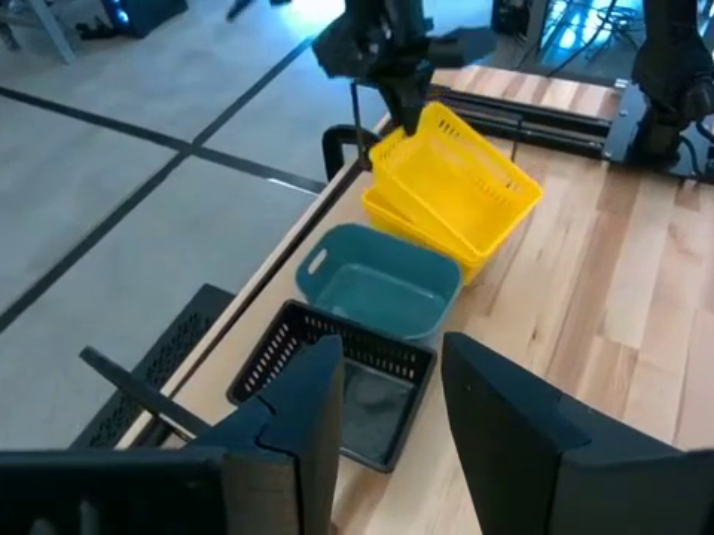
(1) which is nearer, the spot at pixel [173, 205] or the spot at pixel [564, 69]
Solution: the spot at pixel [173, 205]
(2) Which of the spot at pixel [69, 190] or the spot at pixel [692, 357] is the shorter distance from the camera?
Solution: the spot at pixel [692, 357]
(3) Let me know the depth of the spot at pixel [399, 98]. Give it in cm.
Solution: 48 cm
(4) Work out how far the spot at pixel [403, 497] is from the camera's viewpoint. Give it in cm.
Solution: 45 cm
